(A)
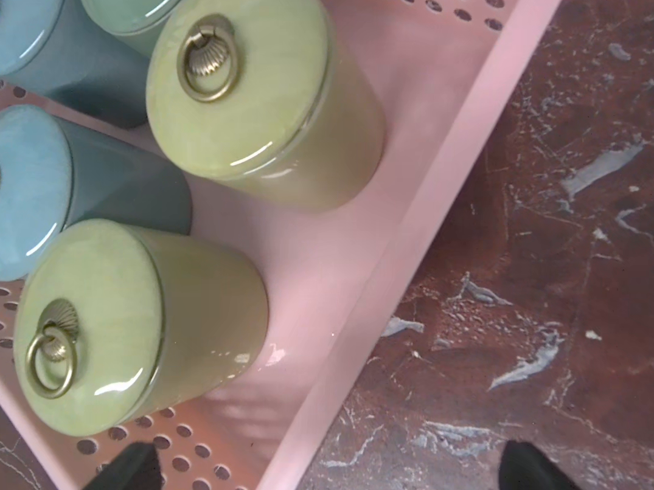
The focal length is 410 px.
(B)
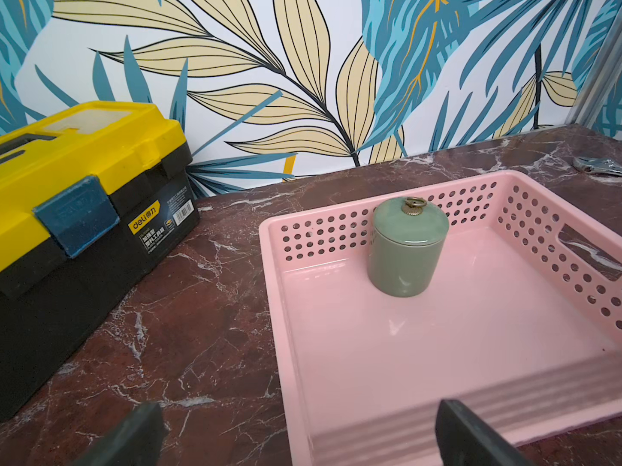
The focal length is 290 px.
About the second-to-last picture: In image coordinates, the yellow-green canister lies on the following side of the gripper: left.
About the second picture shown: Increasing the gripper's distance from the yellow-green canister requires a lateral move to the left.
